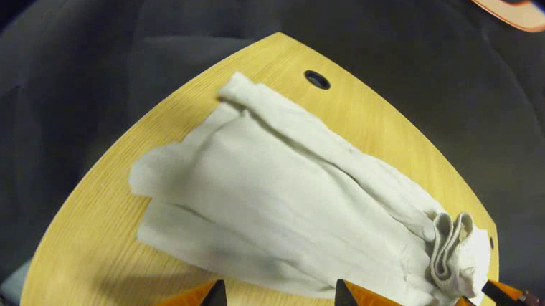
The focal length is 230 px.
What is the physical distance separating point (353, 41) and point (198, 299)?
0.575 metres

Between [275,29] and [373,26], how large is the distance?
0.230 m

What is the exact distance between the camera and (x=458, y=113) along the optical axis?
42.4cm

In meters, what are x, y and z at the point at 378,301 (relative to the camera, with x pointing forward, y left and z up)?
(0.093, -0.060, -0.092)

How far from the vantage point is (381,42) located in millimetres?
419

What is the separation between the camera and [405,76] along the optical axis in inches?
17.76

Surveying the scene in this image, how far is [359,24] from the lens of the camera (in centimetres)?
40.8

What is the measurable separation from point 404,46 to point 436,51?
0.073 meters

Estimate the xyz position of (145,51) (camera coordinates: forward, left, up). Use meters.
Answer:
(0.484, 0.329, 0.317)

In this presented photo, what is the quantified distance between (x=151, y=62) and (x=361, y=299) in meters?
0.658

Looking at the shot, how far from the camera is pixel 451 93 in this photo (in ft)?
1.312

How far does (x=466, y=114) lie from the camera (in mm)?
409

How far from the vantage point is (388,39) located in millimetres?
401

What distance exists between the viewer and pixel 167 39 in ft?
1.580

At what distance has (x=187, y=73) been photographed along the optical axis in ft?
1.682

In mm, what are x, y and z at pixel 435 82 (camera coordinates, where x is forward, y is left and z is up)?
(410, -366, 203)
